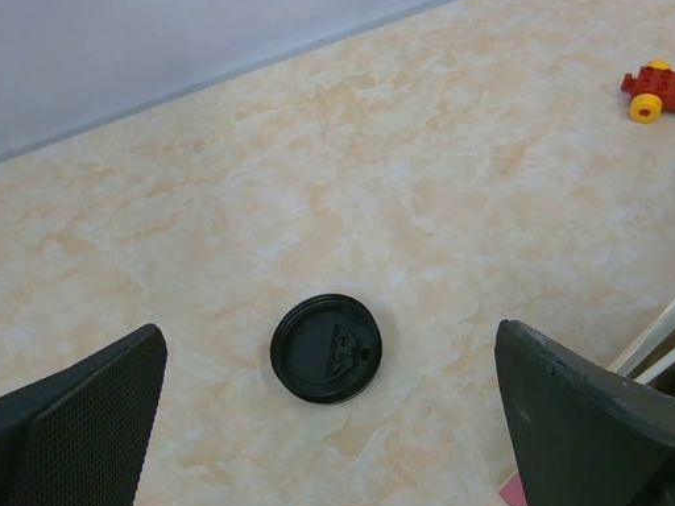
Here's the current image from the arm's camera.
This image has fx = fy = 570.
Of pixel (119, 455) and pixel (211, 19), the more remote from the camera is pixel (211, 19).
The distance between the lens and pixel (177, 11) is 64.9 centimetres.
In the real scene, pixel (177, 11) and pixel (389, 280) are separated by 39.9 centimetres, point to point.
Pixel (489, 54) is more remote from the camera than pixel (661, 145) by 10.1 centimetres.
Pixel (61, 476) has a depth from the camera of 9.1 centimetres.
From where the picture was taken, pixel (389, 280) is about 52.4 centimetres away.
